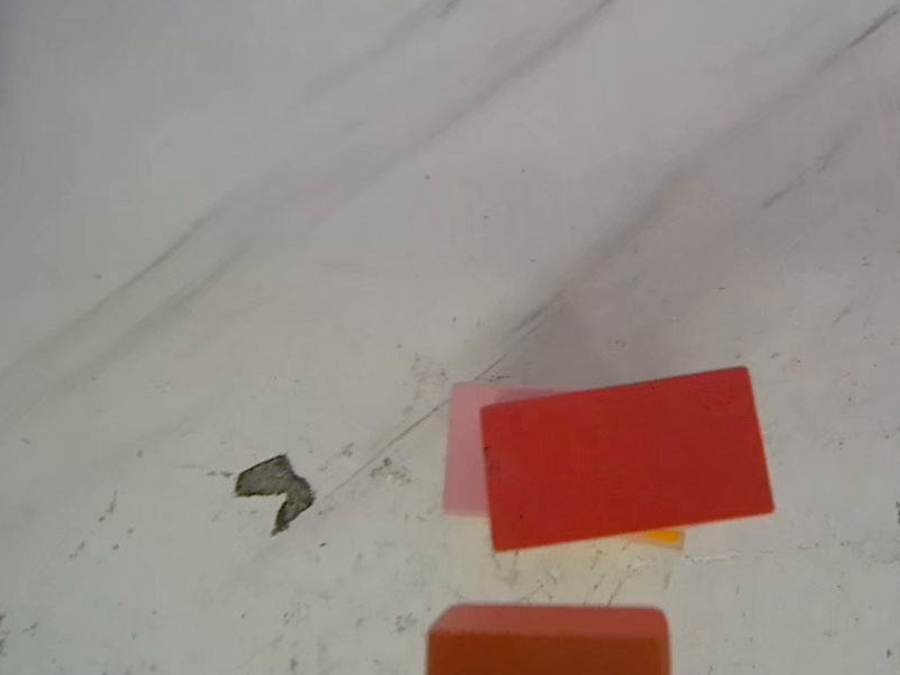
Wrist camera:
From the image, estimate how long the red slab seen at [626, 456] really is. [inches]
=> 2.3 in
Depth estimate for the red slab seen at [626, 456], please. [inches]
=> 6.3 in
